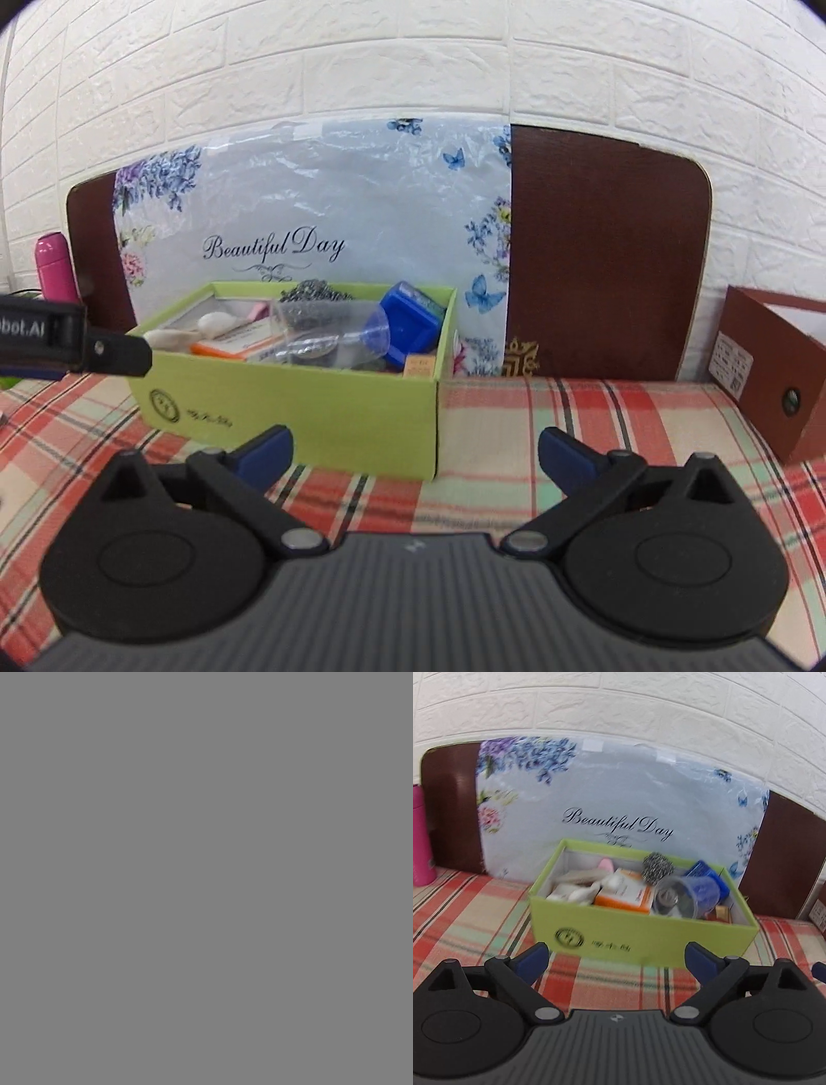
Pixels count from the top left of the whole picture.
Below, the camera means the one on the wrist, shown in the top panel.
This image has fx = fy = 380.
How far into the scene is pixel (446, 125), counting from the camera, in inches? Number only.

11.8

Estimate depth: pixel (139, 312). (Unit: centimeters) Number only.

43.1

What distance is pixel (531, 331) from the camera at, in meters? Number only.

0.366

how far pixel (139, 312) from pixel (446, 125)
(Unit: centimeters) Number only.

45.4

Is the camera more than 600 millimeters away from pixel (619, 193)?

No.

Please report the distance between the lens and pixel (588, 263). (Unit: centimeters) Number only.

32.9

